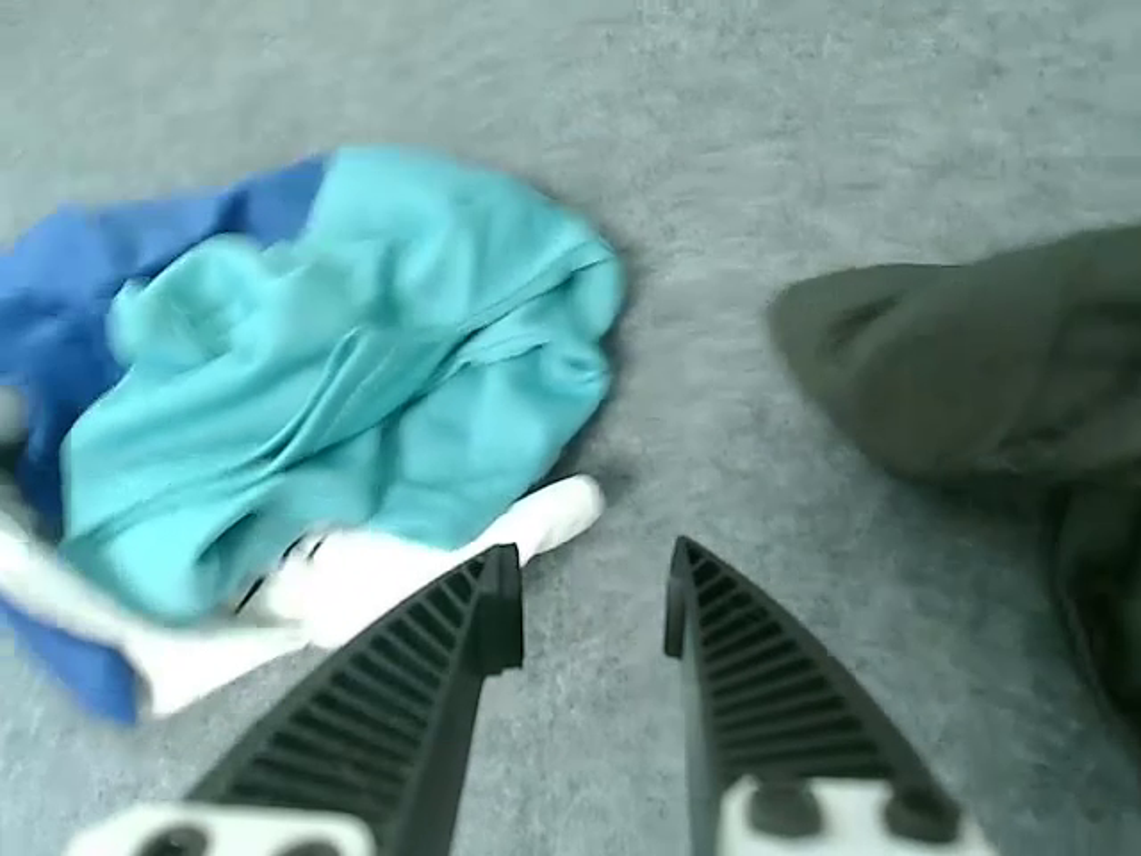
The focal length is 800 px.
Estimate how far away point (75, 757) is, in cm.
31.2
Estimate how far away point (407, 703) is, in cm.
9.5
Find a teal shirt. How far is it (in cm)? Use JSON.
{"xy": [389, 370], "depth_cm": 25.6}
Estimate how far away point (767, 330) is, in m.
0.297
